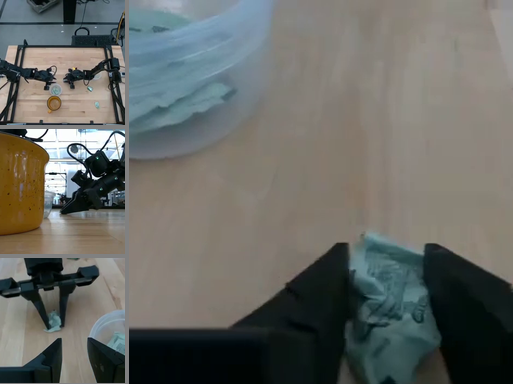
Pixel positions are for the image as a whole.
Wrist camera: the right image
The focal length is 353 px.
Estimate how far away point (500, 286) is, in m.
0.07
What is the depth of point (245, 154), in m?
0.12
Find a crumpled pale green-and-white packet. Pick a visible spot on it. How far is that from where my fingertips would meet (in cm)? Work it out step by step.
Where the fingertips would meet: at (384, 256), depth ≈ 10.9 cm
Crumpled pale green-and-white packet: at (384, 295), depth ≈ 9.0 cm
Forward = object depth - fingertip depth = 9.0 - 10.9 = -1.9 cm
Right of the fingertips ≈ -0.2 cm
Down from the fingertips ≈ 0.7 cm
Total distance = sqrt(forward^2 + right^2 + down^2) = sqrt((-1.9)^2 + (-0.2)^2 + 0.7^2) = 2.0 cm
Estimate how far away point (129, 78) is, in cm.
10.1
